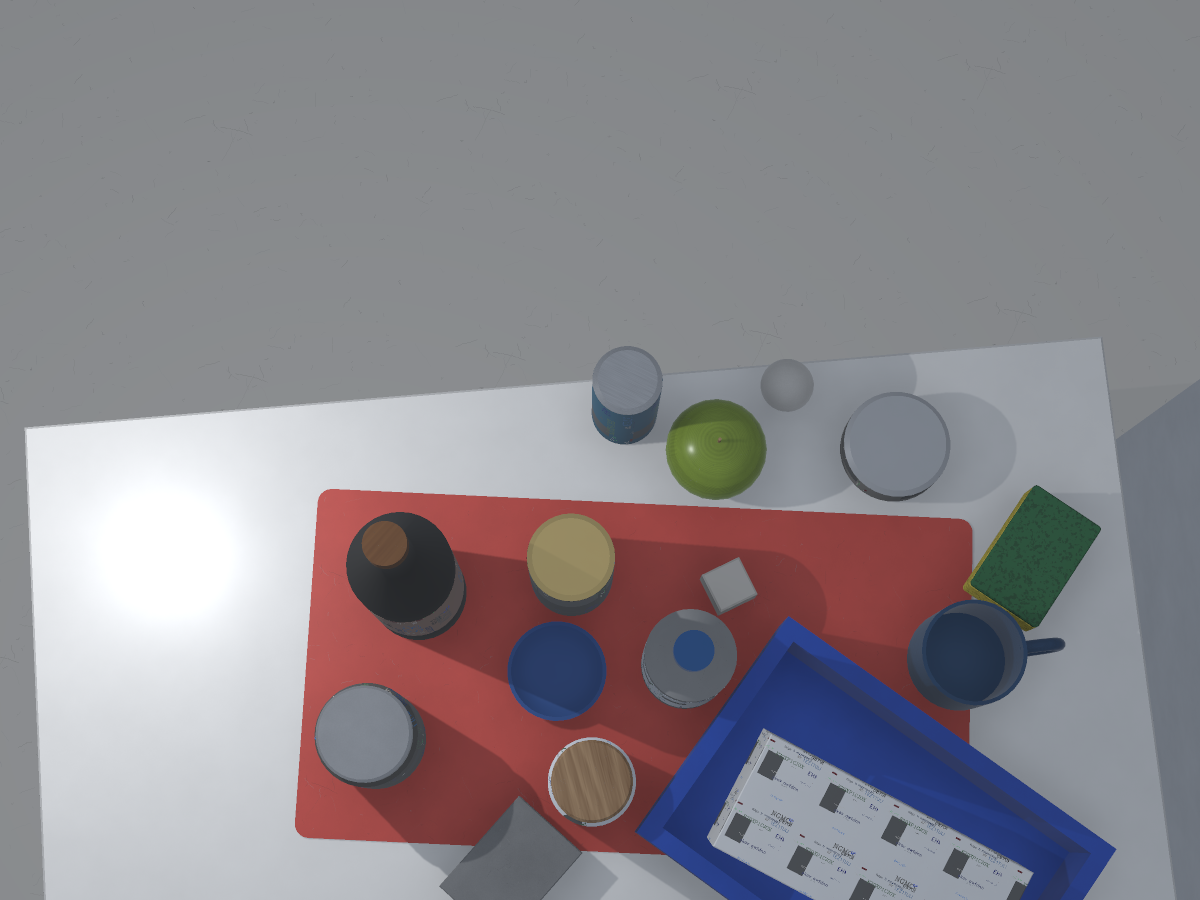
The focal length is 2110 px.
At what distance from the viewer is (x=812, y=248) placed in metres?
2.702

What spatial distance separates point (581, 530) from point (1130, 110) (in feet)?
4.759

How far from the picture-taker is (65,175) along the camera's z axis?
2.711 meters

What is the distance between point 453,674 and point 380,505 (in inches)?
5.85

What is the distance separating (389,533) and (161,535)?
1.216 feet

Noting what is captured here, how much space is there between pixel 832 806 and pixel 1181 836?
31.45 inches

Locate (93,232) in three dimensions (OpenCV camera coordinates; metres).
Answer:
(-0.649, -0.279, 2.698)

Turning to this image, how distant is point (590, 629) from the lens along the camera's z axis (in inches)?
66.22

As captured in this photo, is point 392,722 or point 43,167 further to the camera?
point 43,167

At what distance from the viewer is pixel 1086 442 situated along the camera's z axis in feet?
5.620

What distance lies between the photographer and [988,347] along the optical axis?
1727 mm

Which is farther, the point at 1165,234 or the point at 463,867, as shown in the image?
the point at 1165,234

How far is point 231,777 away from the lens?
1660mm

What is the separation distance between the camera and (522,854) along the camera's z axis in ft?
5.329

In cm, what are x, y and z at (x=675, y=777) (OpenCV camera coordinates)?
(5.7, 24.7, 158.8)

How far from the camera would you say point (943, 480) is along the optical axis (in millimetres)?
1707

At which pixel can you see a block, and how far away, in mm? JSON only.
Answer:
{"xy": [728, 586], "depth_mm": 1656}

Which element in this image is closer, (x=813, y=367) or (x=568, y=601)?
(x=568, y=601)
